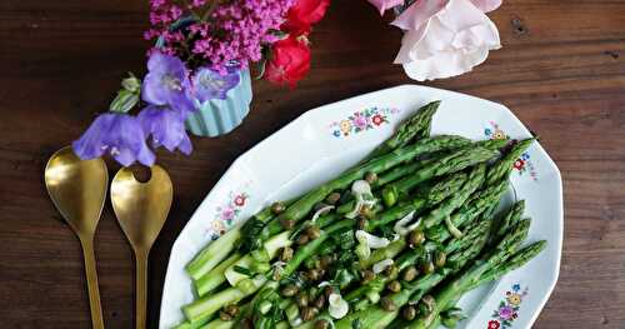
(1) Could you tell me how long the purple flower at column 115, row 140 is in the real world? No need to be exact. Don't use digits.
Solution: two inches
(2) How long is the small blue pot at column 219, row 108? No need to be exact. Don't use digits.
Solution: four inches
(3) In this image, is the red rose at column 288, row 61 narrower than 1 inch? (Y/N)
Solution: N
